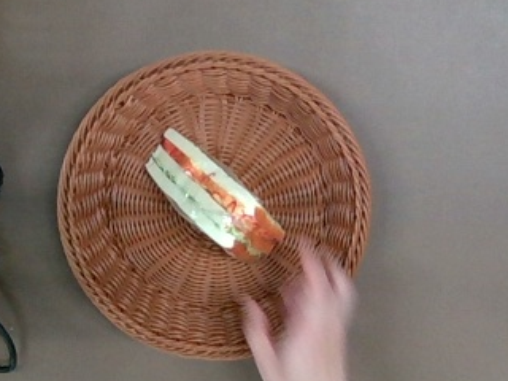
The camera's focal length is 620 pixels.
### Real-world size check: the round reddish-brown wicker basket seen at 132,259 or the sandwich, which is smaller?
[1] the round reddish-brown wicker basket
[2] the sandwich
2

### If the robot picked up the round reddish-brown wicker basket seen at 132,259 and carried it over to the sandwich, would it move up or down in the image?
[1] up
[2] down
1

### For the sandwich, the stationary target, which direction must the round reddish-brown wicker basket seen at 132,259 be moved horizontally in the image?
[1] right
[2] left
1

